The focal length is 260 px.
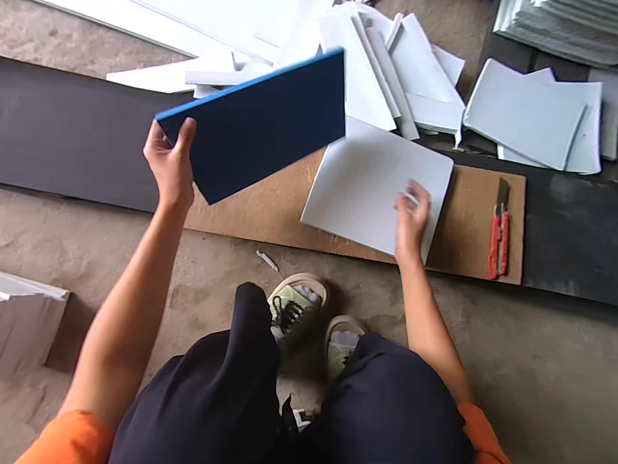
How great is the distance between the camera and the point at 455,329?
0.606m

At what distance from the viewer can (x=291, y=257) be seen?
60.7 cm

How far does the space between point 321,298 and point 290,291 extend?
0.221ft

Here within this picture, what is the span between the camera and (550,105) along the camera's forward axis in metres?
0.592

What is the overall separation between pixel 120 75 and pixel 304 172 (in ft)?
1.541

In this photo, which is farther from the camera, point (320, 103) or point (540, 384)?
point (540, 384)

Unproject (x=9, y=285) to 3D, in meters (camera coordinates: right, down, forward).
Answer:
(-0.554, 0.099, 0.488)

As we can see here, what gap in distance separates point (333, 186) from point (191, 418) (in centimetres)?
42.0

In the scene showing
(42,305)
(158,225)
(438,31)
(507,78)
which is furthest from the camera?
(438,31)

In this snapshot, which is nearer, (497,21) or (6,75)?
(6,75)

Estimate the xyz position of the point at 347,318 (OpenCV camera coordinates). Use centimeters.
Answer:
(8.1, 18.0, 55.2)

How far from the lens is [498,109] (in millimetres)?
592

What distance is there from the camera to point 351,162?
1.698 ft

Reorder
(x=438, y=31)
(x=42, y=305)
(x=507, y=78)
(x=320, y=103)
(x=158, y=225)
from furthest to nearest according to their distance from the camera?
(x=438, y=31) > (x=507, y=78) > (x=42, y=305) > (x=320, y=103) > (x=158, y=225)

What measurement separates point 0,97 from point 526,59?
115.9cm

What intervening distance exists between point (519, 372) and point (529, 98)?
61.7 cm

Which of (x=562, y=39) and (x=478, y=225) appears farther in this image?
(x=562, y=39)

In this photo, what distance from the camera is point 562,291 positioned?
1.724 ft

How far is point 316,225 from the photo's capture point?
0.514 m

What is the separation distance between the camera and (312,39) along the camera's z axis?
0.574 m

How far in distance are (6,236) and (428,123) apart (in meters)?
0.961

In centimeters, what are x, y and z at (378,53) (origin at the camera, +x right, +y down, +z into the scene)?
(15.3, -38.9, 57.7)

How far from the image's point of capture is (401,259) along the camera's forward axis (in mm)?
421
